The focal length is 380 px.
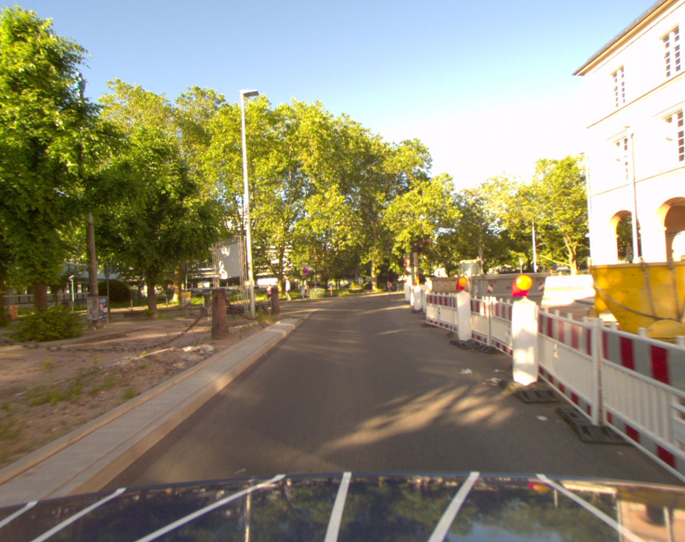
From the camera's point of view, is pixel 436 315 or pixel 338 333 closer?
pixel 436 315

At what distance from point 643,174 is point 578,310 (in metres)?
8.39

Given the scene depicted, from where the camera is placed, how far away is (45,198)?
11284 mm

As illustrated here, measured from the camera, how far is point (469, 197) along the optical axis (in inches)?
1781

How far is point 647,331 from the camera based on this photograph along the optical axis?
4.89 meters

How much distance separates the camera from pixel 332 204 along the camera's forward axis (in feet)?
103

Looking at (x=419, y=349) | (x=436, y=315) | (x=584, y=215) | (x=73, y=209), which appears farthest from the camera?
(x=584, y=215)

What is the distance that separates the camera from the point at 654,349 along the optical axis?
188 inches

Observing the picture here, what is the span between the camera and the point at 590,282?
5.63 m

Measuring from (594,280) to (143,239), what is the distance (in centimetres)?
1748

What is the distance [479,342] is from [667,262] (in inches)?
673

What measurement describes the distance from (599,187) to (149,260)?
975 inches

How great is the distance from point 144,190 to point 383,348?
9.63 metres

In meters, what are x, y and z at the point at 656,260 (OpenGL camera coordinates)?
(15.67, 0.49, -18.57)

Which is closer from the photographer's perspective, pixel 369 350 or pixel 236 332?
pixel 369 350

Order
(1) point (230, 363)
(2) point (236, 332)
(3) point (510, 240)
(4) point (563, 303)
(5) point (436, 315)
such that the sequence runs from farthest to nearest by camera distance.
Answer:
(3) point (510, 240) → (4) point (563, 303) → (2) point (236, 332) → (5) point (436, 315) → (1) point (230, 363)

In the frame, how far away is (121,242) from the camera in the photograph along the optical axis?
1768cm

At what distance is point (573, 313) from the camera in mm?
15651

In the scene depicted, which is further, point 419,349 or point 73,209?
point 73,209

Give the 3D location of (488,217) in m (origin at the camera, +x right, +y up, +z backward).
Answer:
(14.89, 5.37, -38.27)

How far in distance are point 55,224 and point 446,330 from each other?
12446mm

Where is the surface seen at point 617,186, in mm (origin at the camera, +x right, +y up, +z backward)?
(15418, 4685, -21027)

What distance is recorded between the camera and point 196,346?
8.62m
